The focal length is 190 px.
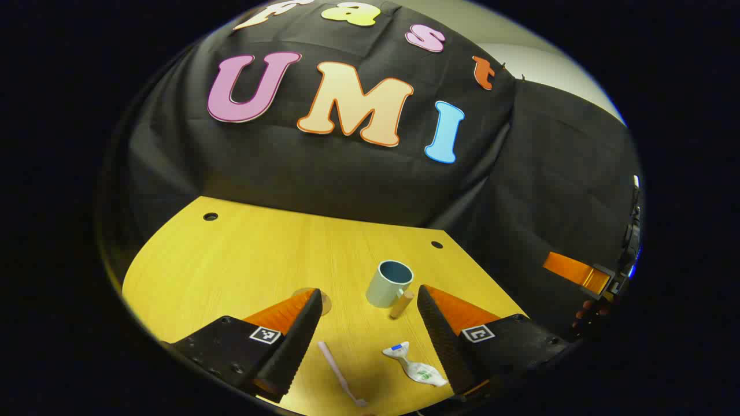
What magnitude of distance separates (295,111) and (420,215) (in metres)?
0.674

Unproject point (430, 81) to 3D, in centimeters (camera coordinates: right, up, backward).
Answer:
(22.6, 56.7, -50.0)

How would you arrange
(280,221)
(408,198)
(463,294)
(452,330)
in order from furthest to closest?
(408,198)
(280,221)
(463,294)
(452,330)

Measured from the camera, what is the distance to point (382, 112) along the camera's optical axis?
0.528m

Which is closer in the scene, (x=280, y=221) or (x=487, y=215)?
(x=280, y=221)

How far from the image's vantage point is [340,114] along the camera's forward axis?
1.621 ft

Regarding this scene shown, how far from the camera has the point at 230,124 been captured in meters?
0.387

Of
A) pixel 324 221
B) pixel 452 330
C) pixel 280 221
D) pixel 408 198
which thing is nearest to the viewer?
pixel 452 330

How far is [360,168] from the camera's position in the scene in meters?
0.616

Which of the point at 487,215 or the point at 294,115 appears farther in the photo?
the point at 487,215

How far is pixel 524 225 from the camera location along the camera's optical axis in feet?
1.868

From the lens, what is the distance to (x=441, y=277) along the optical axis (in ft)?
1.677

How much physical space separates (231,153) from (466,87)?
3.158 ft

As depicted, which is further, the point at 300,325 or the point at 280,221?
the point at 280,221

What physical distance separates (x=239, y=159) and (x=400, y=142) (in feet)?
1.833

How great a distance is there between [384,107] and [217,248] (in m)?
0.682

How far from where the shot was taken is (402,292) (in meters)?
0.313

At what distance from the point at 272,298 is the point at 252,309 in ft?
0.169

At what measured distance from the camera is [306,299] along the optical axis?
0.117 meters

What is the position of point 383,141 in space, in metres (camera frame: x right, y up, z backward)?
(0.043, 0.278, -0.584)

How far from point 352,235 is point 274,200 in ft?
1.027

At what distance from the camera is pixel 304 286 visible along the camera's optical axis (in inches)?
13.95

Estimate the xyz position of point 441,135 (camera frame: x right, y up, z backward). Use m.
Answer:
(0.273, 0.341, -0.618)
